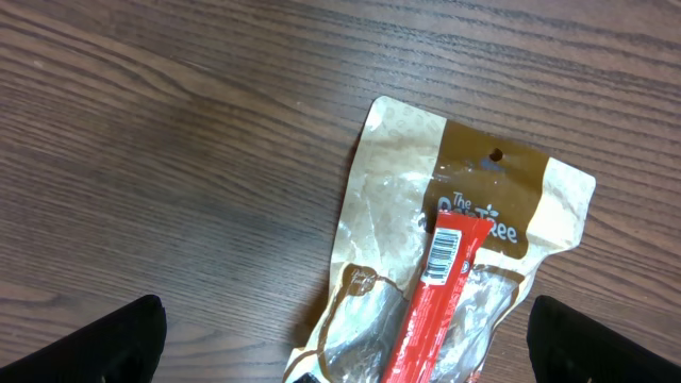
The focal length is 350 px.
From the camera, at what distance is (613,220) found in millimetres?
231

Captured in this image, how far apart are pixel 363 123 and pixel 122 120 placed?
133 millimetres

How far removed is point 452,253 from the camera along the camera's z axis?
18.8 cm

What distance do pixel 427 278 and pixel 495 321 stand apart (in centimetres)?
8.1

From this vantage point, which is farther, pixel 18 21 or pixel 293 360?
pixel 293 360

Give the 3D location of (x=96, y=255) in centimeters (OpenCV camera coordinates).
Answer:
(-15.3, 3.9, 21.3)

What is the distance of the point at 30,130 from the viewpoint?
0.186 meters

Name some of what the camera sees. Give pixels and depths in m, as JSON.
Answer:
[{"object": "red pack", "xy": [445, 256], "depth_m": 0.188}, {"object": "pouch", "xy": [394, 202], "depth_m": 0.200}]

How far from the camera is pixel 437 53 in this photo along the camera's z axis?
18.9 cm

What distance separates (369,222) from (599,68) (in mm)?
160

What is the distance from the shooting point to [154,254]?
21.5 cm

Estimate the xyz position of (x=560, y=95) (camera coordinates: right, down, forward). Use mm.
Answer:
(128, -57, 201)

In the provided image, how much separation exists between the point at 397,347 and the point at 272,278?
0.089 m

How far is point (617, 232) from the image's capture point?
23.4 centimetres

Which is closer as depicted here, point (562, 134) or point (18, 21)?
point (18, 21)

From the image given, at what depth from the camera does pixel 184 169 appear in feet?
0.655

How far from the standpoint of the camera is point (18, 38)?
17.2 cm

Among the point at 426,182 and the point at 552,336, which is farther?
the point at 426,182
